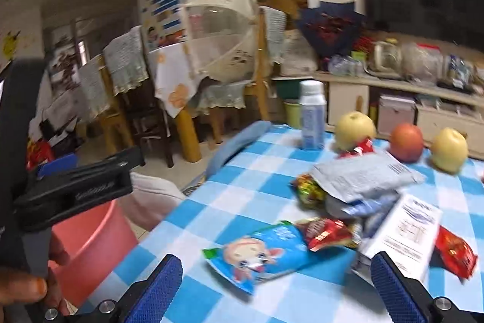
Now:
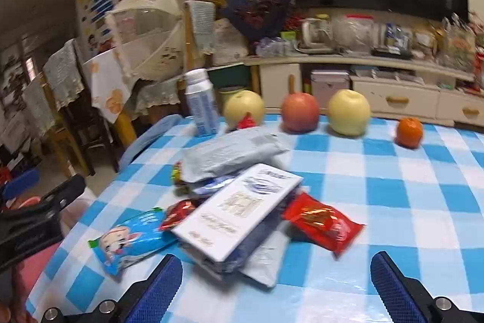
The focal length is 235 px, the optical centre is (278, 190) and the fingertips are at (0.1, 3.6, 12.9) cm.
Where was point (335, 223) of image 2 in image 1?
[466, 252]
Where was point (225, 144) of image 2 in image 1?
[366, 167]
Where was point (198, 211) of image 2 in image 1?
[380, 235]
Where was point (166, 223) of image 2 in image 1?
[320, 241]
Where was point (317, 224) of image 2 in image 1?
[452, 252]
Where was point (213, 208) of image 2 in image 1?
[392, 233]
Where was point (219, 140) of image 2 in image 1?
[354, 161]
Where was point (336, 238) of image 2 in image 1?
[467, 266]
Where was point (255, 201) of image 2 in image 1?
[421, 230]
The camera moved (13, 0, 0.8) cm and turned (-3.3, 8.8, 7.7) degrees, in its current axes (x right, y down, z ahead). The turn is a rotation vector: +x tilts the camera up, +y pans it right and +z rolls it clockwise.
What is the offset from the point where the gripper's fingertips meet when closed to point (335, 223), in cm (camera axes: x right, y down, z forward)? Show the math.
Match in image 1: (466, 252)
Lens distortion: too large to triangulate
Depth by eye ~ 21.6 cm
Right of the camera = (x - centre x) * depth / focal length = (335 - 278) * 21.6 / 235 = 5.2 cm
Down from the camera = (y - centre y) * depth / focal length = (223 - 190) * 21.6 / 235 = 3.0 cm
Offset = (right, down, depth) - fingertips = (5.2, 3.0, 21.6) - (0.1, 3.6, 12.9) = (5.1, -0.6, 8.7) cm
Is that point where the fingertips would close? no
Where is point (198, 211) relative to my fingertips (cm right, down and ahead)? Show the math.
Match in image 1: (380, 235)
Lens distortion: too large to triangulate
Depth by eye ~ 19.2 cm
Right of the camera ~ -6.8 cm
Down from the camera ~ 1.8 cm
Offset = (right, down, depth) - fingertips = (-6.8, 1.8, 19.2) - (0.1, 3.6, 12.9) = (-6.9, -1.8, 6.3) cm
Is that point where the fingertips would close? no
